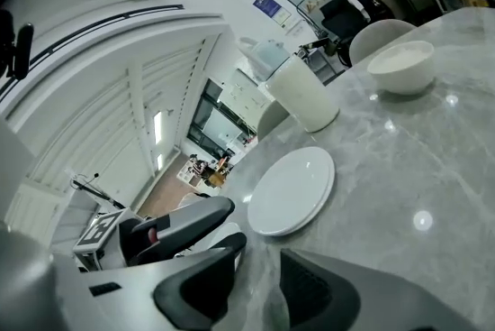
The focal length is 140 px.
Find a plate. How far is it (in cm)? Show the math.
Pixel: (293, 190)
Edges: (254, 230), (329, 155)
Span in the image = √((329 - 254)² + (230 - 155)²) = 106 px
True span ≈ 14.9 cm
Depth = focal length × true span / span in the image = 140 × 14.9 / 106 = 19.7 cm
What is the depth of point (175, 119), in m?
3.691
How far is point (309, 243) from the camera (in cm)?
13.0
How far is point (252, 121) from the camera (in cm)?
306.7
